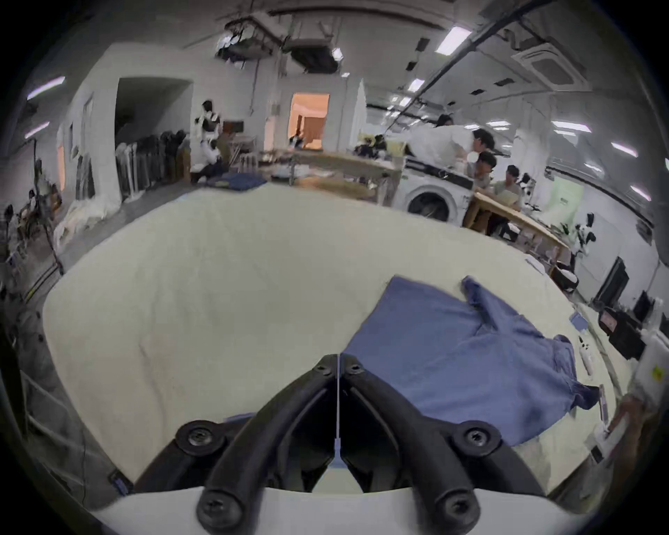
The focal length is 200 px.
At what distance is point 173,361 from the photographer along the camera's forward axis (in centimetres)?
18.3

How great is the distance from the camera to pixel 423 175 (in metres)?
1.189

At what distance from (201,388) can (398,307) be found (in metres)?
0.323

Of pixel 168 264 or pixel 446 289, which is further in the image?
pixel 446 289

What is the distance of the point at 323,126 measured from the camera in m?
4.907

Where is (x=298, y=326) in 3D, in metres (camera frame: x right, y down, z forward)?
(-0.052, 0.084, 0.277)

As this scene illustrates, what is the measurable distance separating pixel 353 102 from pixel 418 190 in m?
5.208

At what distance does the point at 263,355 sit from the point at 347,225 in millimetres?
472

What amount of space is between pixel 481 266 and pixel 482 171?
191.8 centimetres

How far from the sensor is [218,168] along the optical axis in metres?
2.690

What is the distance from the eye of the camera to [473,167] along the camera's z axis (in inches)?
66.97

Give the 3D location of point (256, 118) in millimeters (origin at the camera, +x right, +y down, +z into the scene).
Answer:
(-2185, -4189, 4225)

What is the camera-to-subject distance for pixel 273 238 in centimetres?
46.7

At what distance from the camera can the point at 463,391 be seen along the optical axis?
0.208 meters

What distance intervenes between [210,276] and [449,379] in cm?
43.0

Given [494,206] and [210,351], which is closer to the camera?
[210,351]

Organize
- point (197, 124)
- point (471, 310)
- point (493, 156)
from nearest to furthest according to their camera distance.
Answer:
1. point (471, 310)
2. point (493, 156)
3. point (197, 124)

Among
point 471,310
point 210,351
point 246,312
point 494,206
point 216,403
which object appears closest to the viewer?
point 216,403

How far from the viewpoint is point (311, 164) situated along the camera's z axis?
137.1 cm

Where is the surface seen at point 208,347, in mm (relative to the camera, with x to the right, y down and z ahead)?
(-167, 106, 216)

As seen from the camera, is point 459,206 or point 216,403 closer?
point 216,403

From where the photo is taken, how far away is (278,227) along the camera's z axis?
51.4 cm

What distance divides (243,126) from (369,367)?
5939 millimetres
